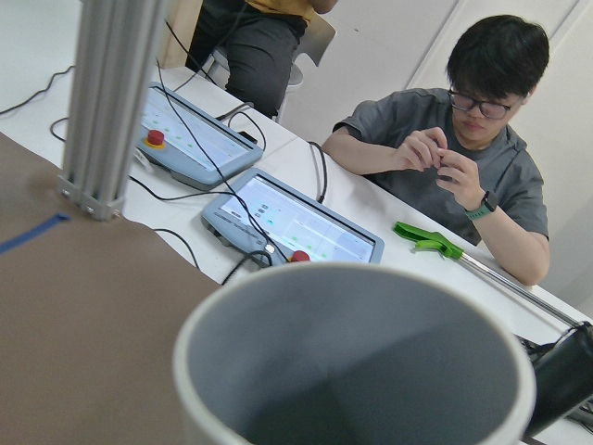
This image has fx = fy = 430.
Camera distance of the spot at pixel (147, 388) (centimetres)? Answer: 34.6 cm.
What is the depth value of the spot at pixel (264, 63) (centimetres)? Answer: 127.7 cm.
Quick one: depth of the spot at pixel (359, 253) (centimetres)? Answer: 76.4 cm.
